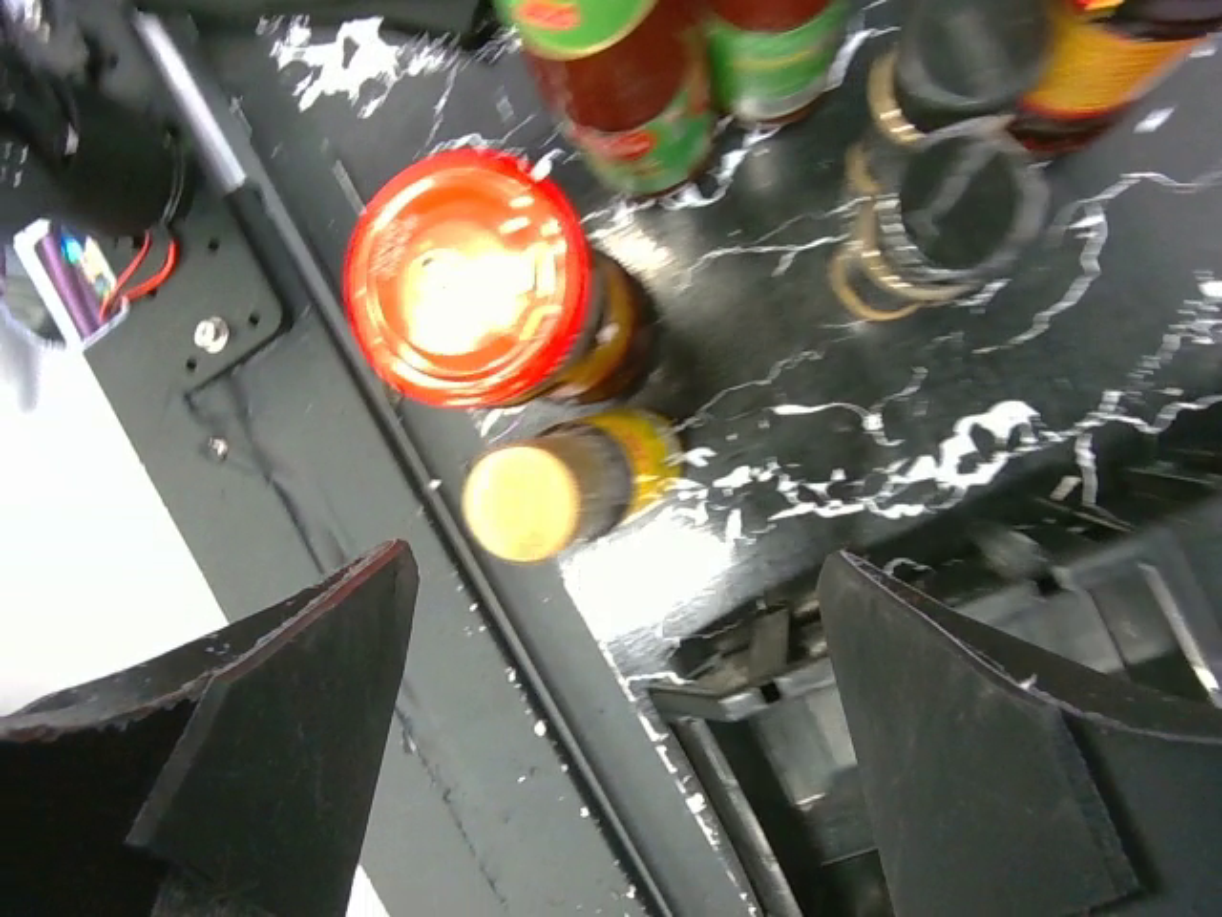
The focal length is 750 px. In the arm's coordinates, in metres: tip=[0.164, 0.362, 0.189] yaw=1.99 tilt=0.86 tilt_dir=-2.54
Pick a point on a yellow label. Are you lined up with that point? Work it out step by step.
Yellow label: at (1100, 67)
Going straight down, the gripper lands at: (695, 498)
Offset right in the picture: about 0.122 m
Offset up in the picture: about 0.129 m
Picture right, in the arm's axes = (cos(yaw), sin(yaw)) = (cos(1.99), sin(1.99)) = (-0.407, 0.913)
Picture up, in the arm's axes = (-sin(yaw), cos(yaw)) = (-0.913, -0.407)
Move = offset right * picture right + offset up * picture up = 0.122 * (-0.407, 0.913) + 0.129 * (-0.913, -0.407) = (-0.167, 0.059) m
New position = tip + move = (0.164, 0.362) + (-0.167, 0.059) = (-0.003, 0.421) m
Length of the move = sqrt((-0.167)^2 + 0.059^2) = 0.177 m
Lined up (within 0.02 m)? 0.177 >= 0.02, so no
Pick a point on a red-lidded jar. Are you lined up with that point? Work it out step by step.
Red-lidded jar: at (485, 304)
Going straight down, the gripper lands at: (695, 498)
Offset right in the picture: about -0.039 m
Offset up in the picture: about 0.059 m
Picture right, in the arm's axes = (cos(yaw), sin(yaw)) = (cos(1.99), sin(1.99)) = (-0.407, 0.913)
Picture up, in the arm's axes = (-sin(yaw), cos(yaw)) = (-0.913, -0.407)
Move = offset right * picture right + offset up * picture up = -0.039 * (-0.407, 0.913) + 0.059 * (-0.913, -0.407) = (-0.038, -0.060) m
New position = tip + move = (0.164, 0.362) + (-0.038, -0.060) = (0.126, 0.302) m
Length of the move = sqrt((-0.038)^2 + (-0.060)^2) = 0.071 m
Lined up (within 0.02 m)? 0.071 >= 0.02, so no
